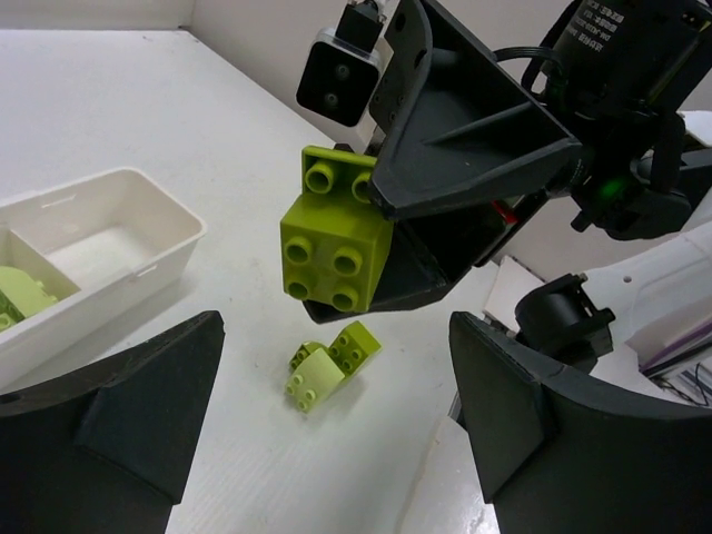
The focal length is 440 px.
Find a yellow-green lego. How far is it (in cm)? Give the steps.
Position in the image: (317, 377)
Opposite edges: (299, 366), (327, 396)
Size in pixels = sqrt((327 - 299)**2 + (396 - 366)**2) = 41 px
Physical size ~ 3.3 cm
Depth = focal length * physical size / size in pixels = 440 * 3.3 / 41 = 35.4 cm
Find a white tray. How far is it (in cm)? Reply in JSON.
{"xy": [107, 238], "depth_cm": 38.9}
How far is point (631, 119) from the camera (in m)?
0.224
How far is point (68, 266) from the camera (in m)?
0.353
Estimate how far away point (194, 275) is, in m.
0.410
